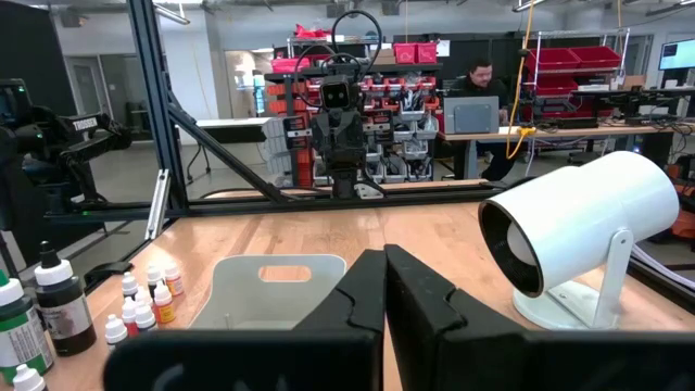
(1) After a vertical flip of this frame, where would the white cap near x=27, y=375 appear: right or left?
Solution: Left
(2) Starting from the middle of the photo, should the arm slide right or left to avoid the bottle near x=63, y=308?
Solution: Right
